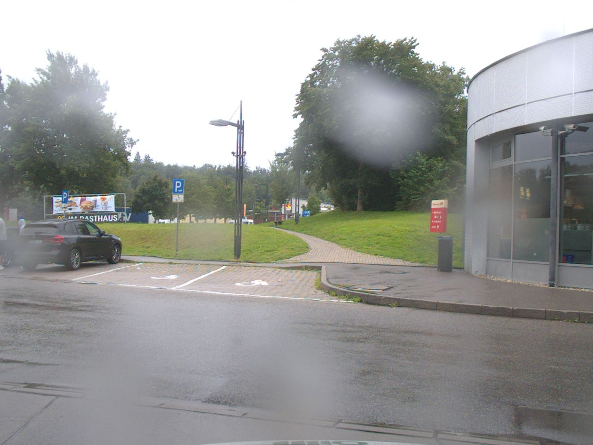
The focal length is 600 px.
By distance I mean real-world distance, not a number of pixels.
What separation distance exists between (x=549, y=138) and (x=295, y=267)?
865 centimetres

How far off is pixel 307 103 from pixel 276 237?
1883 cm

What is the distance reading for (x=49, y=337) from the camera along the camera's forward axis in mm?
7878

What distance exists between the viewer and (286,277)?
17.1 m

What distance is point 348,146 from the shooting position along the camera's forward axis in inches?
1801

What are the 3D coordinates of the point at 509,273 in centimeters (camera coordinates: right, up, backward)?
(556, -128, -1572)

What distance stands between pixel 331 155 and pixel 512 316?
1592 inches

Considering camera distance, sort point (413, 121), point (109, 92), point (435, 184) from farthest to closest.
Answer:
1. point (109, 92)
2. point (413, 121)
3. point (435, 184)

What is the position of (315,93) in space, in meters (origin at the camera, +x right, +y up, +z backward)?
(1.36, 8.92, -43.39)

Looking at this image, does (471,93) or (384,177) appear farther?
(384,177)

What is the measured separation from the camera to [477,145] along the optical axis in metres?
17.0

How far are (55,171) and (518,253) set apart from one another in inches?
1936

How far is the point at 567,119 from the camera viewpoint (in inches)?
548

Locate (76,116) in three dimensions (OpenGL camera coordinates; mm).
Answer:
(-18078, 8340, -49011)

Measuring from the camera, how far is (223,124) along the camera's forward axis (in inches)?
867

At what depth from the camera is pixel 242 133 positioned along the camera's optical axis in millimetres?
23180

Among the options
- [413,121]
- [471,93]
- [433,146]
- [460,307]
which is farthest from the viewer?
[413,121]

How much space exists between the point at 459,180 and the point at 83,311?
34.1 m

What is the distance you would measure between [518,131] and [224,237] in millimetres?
15801

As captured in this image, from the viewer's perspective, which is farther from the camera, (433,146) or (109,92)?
(109,92)

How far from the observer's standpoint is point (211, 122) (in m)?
21.8

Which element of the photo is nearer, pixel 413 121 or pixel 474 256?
pixel 474 256

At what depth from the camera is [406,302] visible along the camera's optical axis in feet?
36.6
